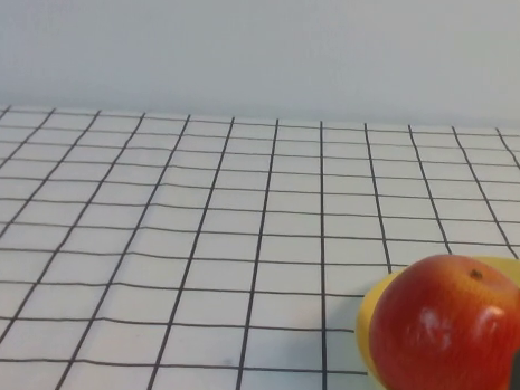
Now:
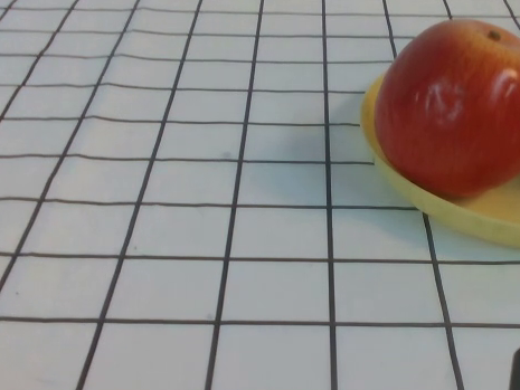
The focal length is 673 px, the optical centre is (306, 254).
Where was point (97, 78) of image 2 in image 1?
[110, 277]
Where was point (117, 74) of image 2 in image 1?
[129, 273]
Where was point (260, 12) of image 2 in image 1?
[263, 211]
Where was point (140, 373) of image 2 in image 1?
out of view
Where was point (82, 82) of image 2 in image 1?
[94, 280]
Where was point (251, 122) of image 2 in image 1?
[252, 325]
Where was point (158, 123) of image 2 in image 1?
[164, 325]
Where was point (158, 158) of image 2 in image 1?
[162, 364]
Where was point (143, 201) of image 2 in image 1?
out of view
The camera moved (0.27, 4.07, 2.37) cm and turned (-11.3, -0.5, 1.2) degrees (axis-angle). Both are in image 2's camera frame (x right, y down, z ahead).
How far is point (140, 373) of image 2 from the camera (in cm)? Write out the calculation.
Same point in image 1: out of view, so can't triangulate
Estimated depth ≈ 26.6 cm
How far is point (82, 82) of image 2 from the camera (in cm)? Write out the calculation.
Same point in image 1: (94, 280)
Lens distortion: small
Corrected for the turn = (94, 280) rotated by (11.3, 0.5, -1.2) degrees = (97, 151)
Shift in y = 151 - 82 = 69 px
Pixels from centre = 151 - 254 = -103 px
Depth = (focal length × move down - pixels from centre × move ahead) / shift = (673 × 4.07 - (-103) × 2.37) / 69 = (2739.11 - (-244.11)) / 69 = 2983.22 / 69 = 43.2 cm
